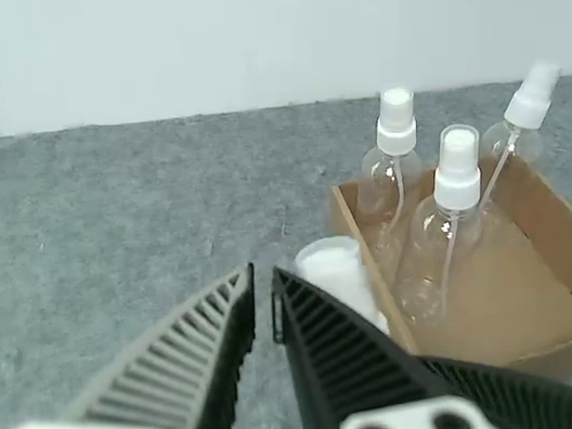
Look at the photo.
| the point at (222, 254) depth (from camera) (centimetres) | 41 |
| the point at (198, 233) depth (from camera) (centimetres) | 43 |
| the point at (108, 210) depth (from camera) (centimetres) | 45 |
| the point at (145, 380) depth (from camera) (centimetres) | 9 |
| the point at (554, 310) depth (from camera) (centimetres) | 36 |
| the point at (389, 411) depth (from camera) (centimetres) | 8 |
